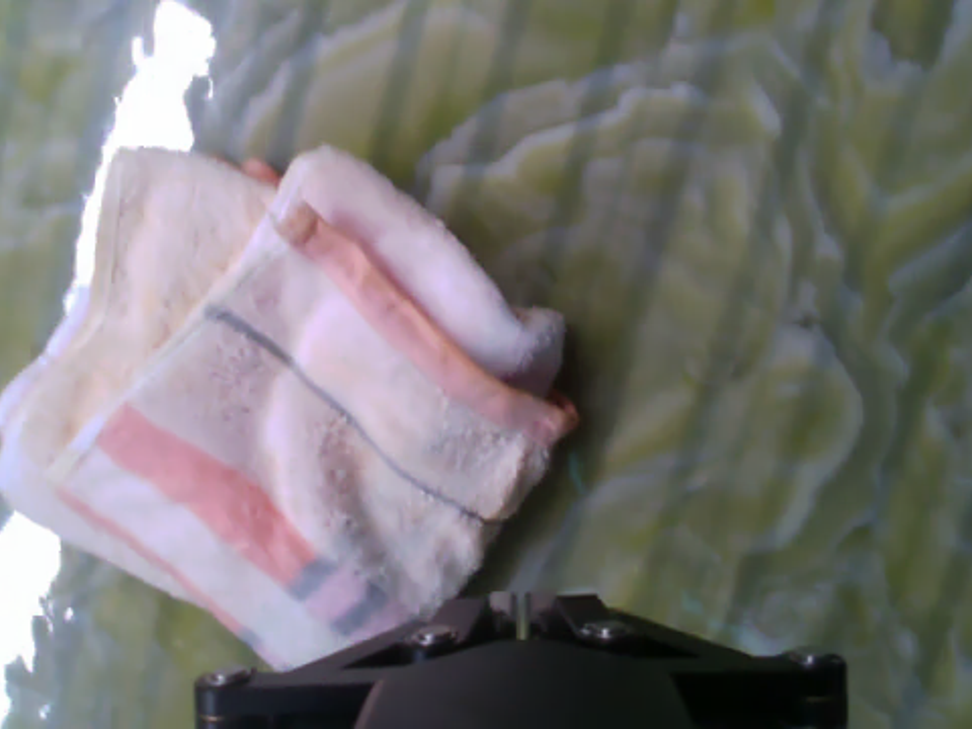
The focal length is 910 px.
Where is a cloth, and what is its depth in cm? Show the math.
Location: (296, 466)
Endpoints: (96, 280), (500, 524)
Span in the image = sqrt((500 - 96)^2 + (524 - 280)^2) = 472 px
Actual span ≈ 17.7 cm
Distance from the camera = focal length * actual span / span in the image = 910 * 17.7 / 472 = 34.1 cm
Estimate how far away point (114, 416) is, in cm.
35.2
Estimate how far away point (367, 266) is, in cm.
34.3
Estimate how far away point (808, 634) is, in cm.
39.1
